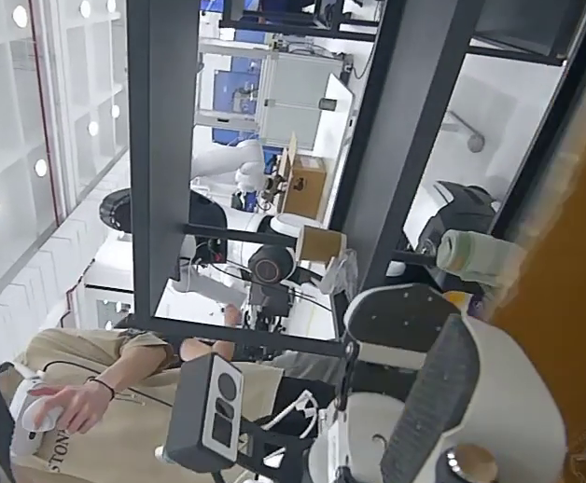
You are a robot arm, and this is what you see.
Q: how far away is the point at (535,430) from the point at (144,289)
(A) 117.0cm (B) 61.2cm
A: B
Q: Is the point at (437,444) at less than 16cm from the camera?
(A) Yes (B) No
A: A
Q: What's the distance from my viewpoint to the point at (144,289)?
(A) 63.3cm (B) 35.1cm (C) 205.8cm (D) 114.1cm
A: A
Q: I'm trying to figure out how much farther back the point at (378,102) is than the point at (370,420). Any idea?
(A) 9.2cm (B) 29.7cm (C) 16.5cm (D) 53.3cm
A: D
